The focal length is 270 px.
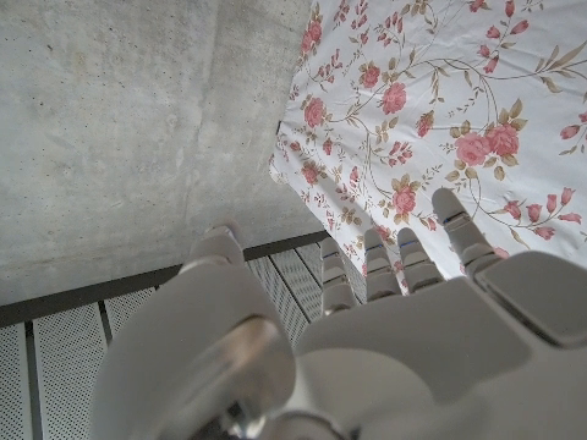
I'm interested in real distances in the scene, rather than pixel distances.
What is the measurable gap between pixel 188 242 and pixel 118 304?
33.0 centimetres

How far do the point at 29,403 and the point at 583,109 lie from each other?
139.4 centimetres

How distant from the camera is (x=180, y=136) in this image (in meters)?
0.953

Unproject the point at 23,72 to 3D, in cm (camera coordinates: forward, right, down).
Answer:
(68.9, -59.5, -30.0)

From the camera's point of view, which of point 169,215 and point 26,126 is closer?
point 26,126

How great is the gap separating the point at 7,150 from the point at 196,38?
535 millimetres

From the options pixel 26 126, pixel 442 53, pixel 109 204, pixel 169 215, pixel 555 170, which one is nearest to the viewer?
pixel 555 170

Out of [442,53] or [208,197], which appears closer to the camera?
[442,53]

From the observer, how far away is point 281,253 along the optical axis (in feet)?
5.172

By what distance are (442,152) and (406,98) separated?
140mm

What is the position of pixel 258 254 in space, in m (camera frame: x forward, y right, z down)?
(1.504, -0.183, 0.179)

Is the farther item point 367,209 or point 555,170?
point 367,209

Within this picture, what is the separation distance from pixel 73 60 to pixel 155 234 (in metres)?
0.580

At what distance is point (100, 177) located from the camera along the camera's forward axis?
0.909 metres

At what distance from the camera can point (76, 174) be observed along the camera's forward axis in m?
0.869

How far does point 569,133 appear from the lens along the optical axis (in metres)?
0.358

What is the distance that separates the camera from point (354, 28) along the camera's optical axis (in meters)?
0.672

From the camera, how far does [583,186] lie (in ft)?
1.133

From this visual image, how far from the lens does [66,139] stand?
80.6 centimetres

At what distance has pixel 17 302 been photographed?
100.0cm

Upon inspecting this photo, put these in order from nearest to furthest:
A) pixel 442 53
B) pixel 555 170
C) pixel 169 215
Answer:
pixel 555 170 < pixel 442 53 < pixel 169 215

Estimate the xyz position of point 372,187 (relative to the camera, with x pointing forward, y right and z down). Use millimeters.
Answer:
(635, 191, -70)

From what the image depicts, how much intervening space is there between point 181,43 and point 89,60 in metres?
0.218
